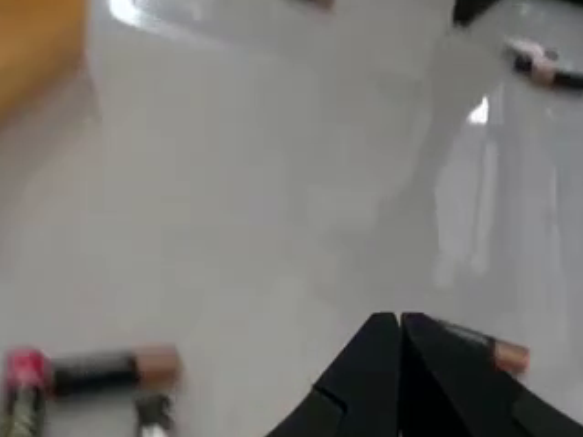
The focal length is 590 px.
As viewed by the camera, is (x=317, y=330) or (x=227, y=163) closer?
(x=317, y=330)

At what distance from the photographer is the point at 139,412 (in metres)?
0.224

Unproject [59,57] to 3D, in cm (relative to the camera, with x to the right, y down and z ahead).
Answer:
(-14.0, -9.7, 37.4)

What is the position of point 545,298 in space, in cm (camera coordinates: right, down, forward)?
(13.5, 4.3, 30.2)

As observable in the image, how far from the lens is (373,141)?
384 millimetres

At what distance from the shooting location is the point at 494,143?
402mm

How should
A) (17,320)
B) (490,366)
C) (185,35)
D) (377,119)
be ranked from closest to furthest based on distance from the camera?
(490,366), (17,320), (377,119), (185,35)

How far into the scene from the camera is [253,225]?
0.313 meters

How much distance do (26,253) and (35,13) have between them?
210 mm

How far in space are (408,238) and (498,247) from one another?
0.053m

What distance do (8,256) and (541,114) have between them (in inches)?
14.64

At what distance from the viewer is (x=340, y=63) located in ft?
1.485

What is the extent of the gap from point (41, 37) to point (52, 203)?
0.348 ft

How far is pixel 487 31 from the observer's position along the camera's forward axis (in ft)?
1.750

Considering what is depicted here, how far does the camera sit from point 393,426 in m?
0.064

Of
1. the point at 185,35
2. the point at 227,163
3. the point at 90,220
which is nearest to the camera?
the point at 90,220

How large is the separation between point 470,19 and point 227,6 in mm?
254

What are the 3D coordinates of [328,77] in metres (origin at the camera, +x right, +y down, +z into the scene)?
(0.027, -0.102, 0.434)

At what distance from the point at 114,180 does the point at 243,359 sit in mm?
130

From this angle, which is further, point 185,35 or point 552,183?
point 185,35

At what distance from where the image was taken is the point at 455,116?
0.421 m

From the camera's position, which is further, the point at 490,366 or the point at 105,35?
the point at 105,35

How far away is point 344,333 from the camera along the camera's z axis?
271 millimetres
